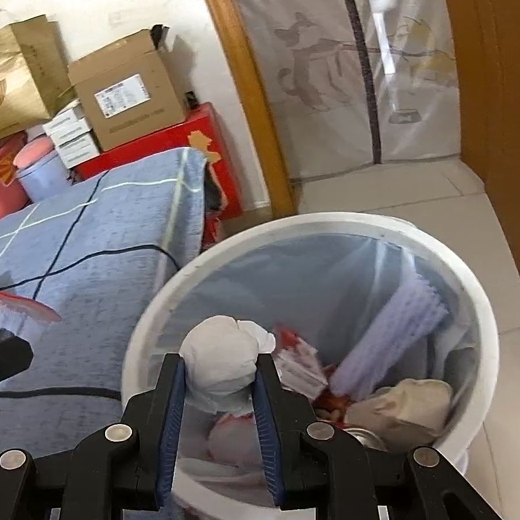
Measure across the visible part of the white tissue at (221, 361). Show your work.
Actual span ≈ 3.6 cm
Opposite edges: (205, 411), (236, 320)
Span in the image = √((236 − 205)² + (411 − 320)²) = 96 px
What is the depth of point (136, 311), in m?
0.277
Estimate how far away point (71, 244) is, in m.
0.406
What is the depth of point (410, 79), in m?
1.002
